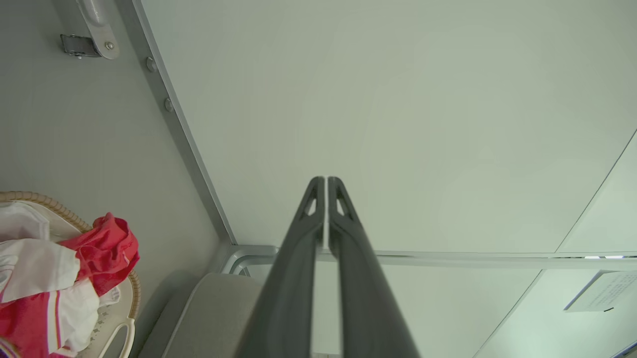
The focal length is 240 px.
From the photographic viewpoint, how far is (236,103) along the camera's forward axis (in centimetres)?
60.2

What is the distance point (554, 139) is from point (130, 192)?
0.992 meters

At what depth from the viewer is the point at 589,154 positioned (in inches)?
21.53

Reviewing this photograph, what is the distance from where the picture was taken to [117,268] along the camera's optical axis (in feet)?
1.121

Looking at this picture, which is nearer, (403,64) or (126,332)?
(126,332)

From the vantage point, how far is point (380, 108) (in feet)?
1.855

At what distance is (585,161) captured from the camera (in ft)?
1.827

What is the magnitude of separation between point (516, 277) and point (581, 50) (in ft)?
2.565

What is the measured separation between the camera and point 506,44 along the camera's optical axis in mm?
449

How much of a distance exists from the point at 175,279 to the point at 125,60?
60.1 centimetres

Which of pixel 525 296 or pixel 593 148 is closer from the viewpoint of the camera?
pixel 593 148

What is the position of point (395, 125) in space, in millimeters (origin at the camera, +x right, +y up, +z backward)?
(181, 107, -582)

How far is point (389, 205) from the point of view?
740 mm

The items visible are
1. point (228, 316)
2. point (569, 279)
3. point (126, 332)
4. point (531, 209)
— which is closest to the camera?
point (126, 332)

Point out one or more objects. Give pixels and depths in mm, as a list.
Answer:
- basket (124,298): 393 mm
- clothing (59,278): 261 mm

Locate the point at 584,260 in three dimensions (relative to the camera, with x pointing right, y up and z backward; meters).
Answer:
(0.878, -0.306, -0.757)

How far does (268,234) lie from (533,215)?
32.87 inches

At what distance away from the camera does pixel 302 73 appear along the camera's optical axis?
54.3cm
